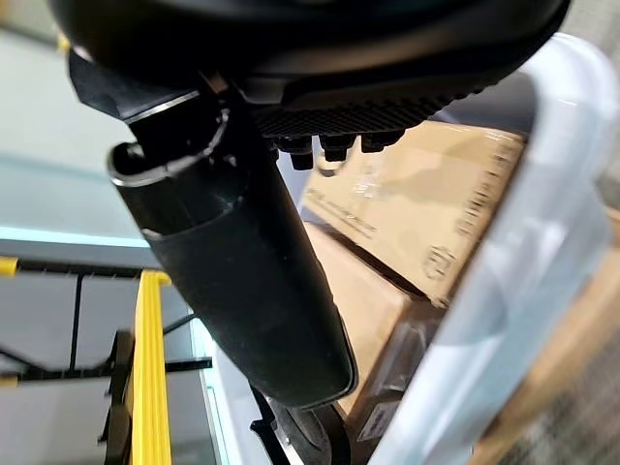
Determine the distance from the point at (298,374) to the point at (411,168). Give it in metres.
A straight line from the point at (298,374) to the point at (411,168) would be 0.247 metres long.
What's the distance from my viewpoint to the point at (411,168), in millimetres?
Looking through the camera, the point at (411,168) is about 280 millimetres away.
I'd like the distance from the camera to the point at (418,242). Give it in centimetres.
The point at (418,242) lies at roughly 25.7 centimetres from the camera.
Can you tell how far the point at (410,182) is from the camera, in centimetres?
The camera sees the point at (410,182) at a depth of 27.8 centimetres.
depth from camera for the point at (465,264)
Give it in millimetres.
From the viewpoint of this photo, the point at (465,264) is 218 millimetres away.
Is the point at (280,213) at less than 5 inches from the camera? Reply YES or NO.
YES
